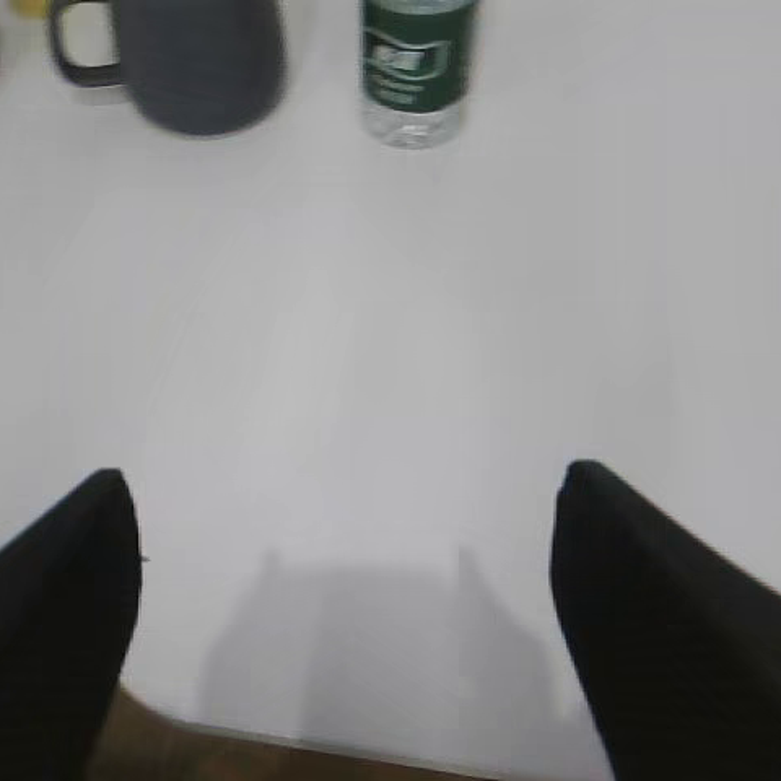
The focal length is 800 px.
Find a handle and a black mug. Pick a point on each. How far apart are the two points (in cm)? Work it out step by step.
Handle: pixel (82, 74), depth ≈ 40.5 cm
Black mug: pixel (200, 65), depth ≈ 37.3 cm
Offset across the image ≈ 6.6 cm
Depth offset = 40.5 - 37.3 = 3.2 cm
Total distance = √(offset across the image² + depth offset²) = √(6.6² + 3.2²) = 7.3 cm
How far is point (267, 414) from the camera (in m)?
0.319
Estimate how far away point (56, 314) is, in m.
0.351
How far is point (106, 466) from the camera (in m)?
0.308
